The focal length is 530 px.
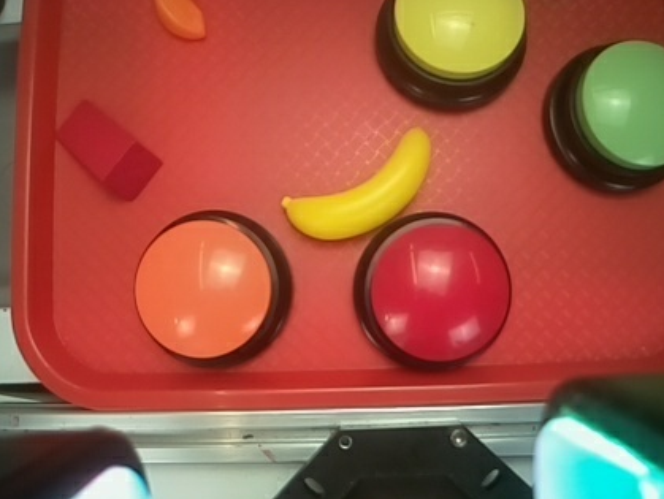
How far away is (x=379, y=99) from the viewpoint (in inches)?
12.34

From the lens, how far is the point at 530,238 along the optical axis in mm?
297

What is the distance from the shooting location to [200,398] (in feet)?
0.929

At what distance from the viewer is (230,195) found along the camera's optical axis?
311mm

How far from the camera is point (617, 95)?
26.8 centimetres

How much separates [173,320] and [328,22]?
19.9 centimetres

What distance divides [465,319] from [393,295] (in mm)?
38

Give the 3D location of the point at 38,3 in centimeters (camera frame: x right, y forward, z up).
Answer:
(-18.0, 31.9, 15.1)

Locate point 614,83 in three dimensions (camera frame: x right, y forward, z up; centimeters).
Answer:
(14.9, 26.9, 8.9)

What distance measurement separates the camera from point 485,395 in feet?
0.900

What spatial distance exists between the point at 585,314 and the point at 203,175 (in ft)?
0.777

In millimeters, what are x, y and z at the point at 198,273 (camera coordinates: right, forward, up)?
(-68, 269, -12)

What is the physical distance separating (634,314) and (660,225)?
2.16 inches

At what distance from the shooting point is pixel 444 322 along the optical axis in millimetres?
262

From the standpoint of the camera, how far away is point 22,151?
0.305m

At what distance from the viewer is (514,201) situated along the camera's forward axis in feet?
0.984

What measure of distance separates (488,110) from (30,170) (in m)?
0.270
